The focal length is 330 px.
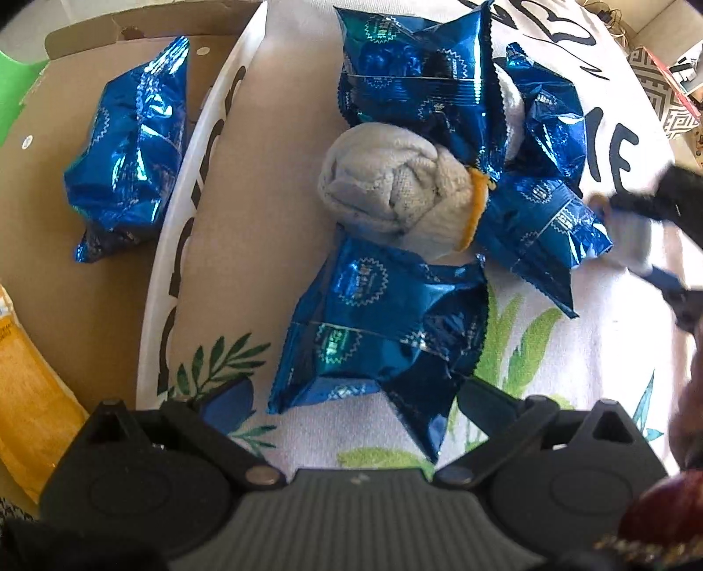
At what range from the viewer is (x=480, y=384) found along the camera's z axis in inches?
4.51

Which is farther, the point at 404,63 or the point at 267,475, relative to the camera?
the point at 404,63

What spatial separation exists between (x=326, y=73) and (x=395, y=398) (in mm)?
200

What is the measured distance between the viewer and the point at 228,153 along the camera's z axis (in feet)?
0.525

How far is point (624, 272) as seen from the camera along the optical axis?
207mm

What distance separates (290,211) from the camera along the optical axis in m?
0.163

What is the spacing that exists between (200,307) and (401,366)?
0.338 ft

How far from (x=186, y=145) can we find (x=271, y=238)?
0.065m

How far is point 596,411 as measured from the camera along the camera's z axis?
0.074 m

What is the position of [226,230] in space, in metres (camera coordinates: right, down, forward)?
(-0.068, -0.037, 0.156)

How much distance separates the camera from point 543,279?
0.148 metres

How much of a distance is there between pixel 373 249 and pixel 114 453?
11.1cm

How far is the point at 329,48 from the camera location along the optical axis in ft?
0.584

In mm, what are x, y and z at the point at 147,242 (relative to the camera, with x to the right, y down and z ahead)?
(-109, -31, 141)

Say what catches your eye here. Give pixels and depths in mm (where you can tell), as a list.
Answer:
- yellow bag [26, 387]
- cardboard box [88, 307]: 129 mm
- rolled grey-white glove [390, 193]: 131 mm
- white printed tablecloth [571, 374]: 183 mm

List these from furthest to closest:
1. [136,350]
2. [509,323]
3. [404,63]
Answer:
[509,323]
[136,350]
[404,63]

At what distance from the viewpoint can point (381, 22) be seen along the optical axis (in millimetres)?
106
